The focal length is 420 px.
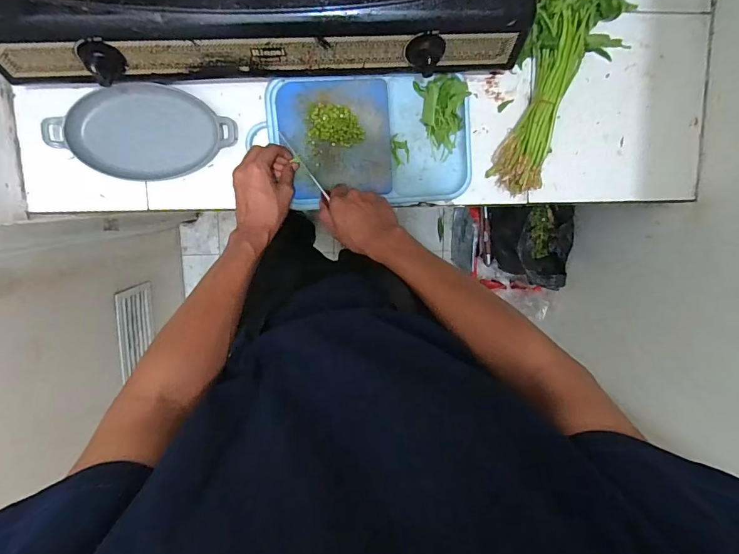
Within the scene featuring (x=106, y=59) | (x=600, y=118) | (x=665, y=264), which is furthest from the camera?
(x=665, y=264)

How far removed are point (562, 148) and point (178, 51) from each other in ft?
1.93

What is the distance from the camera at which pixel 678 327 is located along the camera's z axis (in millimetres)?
833

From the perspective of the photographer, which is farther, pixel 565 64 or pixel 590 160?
pixel 590 160

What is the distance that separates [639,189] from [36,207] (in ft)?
3.12

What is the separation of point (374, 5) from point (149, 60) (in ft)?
0.98

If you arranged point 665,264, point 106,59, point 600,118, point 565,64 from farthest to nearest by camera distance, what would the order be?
point 665,264, point 600,118, point 565,64, point 106,59

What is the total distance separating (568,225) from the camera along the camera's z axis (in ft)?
3.29

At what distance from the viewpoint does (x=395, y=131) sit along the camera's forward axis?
2.110ft

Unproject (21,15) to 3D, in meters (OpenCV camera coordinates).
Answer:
(-0.411, -0.311, 0.494)

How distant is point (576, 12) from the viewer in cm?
59.2

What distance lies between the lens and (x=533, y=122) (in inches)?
24.73

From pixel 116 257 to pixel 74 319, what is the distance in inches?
7.12

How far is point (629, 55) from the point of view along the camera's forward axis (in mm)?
637

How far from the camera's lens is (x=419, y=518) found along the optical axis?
0.886 feet

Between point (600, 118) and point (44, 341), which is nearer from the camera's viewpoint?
point (600, 118)

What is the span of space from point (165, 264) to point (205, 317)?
3.224ft

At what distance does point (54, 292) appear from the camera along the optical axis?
0.84 metres

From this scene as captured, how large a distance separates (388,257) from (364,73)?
0.29 meters

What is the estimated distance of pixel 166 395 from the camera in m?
0.36

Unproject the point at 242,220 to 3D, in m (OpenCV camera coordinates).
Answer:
(-0.163, -0.075, 0.549)

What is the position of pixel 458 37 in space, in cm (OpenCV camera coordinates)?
(12.1, -32.4, 55.0)

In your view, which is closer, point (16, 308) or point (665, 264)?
point (16, 308)
